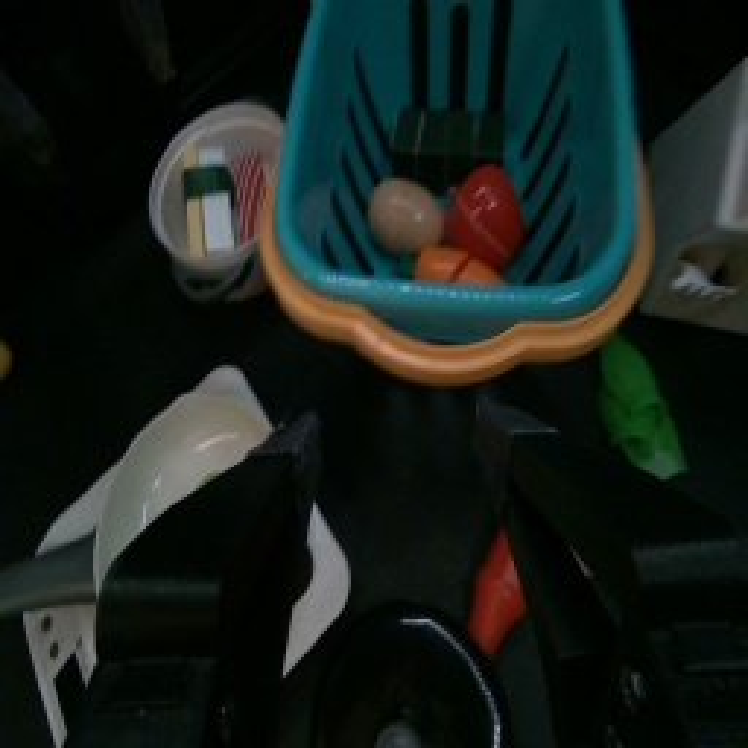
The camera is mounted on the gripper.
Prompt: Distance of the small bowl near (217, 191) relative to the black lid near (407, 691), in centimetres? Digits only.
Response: 27.9

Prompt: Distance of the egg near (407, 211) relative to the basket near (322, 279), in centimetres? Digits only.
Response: 13.2

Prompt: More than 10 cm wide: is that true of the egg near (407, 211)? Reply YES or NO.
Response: NO

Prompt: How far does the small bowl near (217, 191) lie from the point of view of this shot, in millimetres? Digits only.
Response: 336

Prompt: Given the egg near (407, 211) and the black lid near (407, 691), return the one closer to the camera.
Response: black lid

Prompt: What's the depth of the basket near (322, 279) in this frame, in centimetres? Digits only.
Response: 20.2

